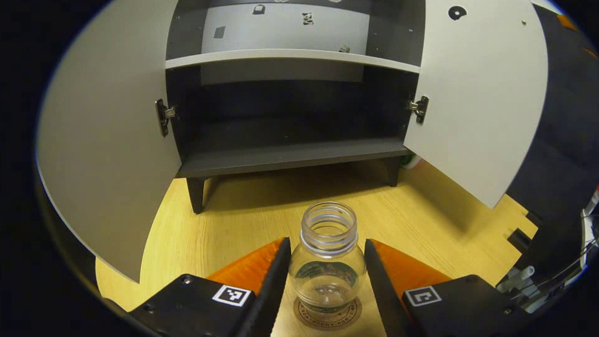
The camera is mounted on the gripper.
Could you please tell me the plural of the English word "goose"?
It's "geese".

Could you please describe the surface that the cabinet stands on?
A light, yellowish wood-look surface.

The bottle at pixel [329, 262] — depth in millimetres?
116 millimeters

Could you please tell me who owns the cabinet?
Sorry, the photo doesn't show that.

How far from the camera would you say pixel [218, 84] is in millimetres?
448 millimeters

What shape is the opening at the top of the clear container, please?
It's round.

